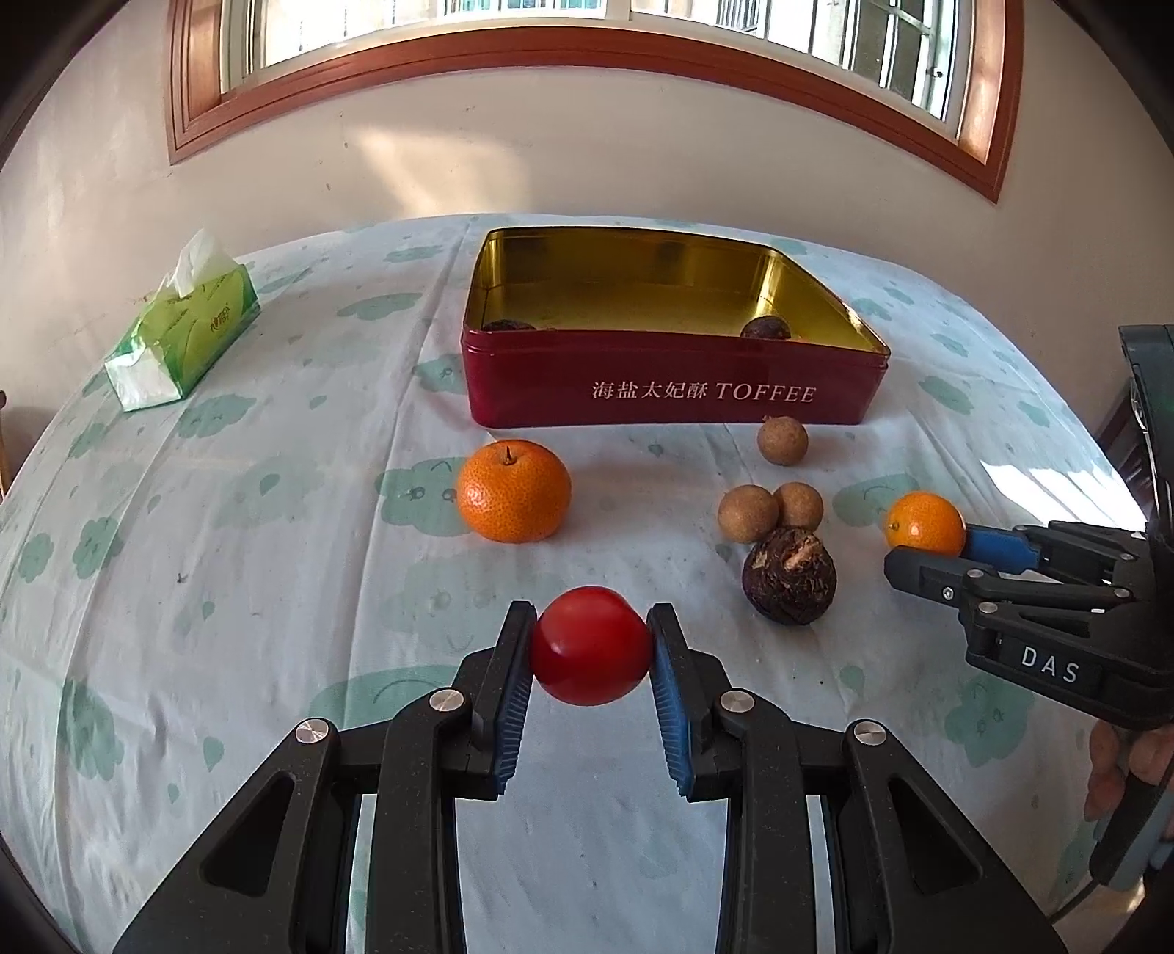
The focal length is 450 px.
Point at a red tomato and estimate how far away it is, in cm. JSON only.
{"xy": [593, 643], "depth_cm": 10.0}
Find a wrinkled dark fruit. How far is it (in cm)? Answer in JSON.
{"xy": [789, 571], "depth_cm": 14.5}
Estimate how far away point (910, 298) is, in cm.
45.6
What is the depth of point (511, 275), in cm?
31.6
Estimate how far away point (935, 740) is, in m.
0.12
